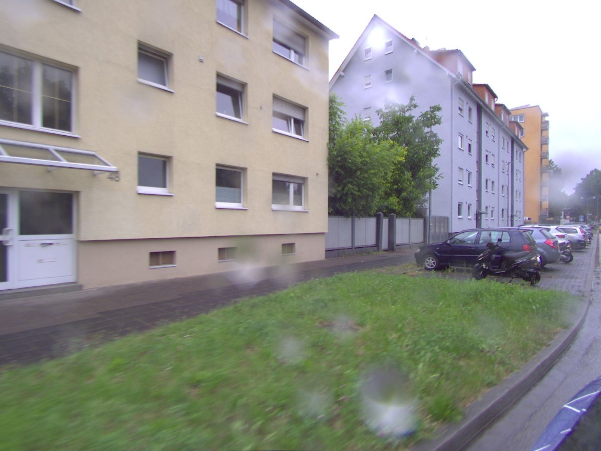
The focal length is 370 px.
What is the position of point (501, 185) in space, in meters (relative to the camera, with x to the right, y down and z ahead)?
(22.35, -4.33, 43.17)

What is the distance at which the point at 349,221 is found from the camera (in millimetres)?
17324

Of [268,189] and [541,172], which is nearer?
[268,189]

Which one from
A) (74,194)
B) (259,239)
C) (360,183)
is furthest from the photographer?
(360,183)

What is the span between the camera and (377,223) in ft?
63.9

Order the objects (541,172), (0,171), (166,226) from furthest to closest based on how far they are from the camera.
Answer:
(541,172) > (166,226) > (0,171)

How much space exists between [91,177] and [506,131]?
48369 millimetres

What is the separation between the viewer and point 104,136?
8.20 m

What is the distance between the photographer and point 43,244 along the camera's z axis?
24.5 ft

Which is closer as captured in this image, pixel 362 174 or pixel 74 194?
pixel 74 194

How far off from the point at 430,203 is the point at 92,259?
22489 millimetres

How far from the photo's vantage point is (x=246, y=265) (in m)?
12.0

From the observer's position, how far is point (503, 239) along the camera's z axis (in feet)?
33.4

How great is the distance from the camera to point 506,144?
46136 millimetres

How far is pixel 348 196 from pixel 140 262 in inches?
372

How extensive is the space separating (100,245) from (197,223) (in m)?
2.69

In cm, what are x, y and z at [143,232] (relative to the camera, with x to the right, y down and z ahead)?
(-389, 16, 900)

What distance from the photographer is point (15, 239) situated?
7.05m

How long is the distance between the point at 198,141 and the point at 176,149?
31.3 inches

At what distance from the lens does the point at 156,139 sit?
30.3 feet

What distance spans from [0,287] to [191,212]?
14.9 ft

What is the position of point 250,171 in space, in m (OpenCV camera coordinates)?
(-1.63, -1.66, 11.91)

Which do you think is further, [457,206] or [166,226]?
[457,206]
